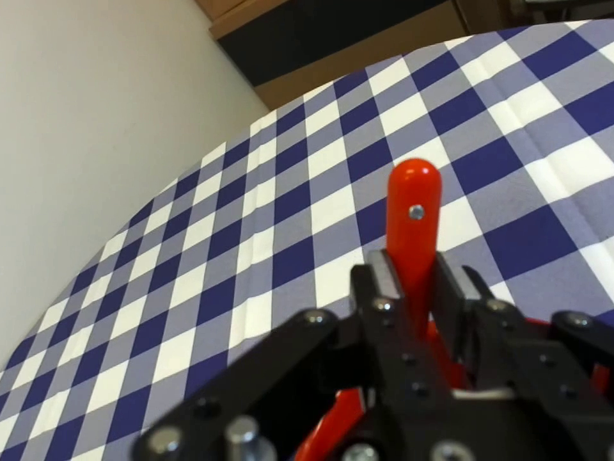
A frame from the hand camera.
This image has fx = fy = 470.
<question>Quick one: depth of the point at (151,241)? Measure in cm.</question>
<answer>Close to 62.2 cm.</answer>
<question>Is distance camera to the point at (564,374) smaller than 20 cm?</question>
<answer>yes</answer>
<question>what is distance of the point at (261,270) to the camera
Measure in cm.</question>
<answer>The point at (261,270) sits about 43.4 cm away.</answer>
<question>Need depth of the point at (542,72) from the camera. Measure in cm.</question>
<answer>It's about 37.4 cm away.</answer>
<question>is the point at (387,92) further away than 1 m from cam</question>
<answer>no</answer>
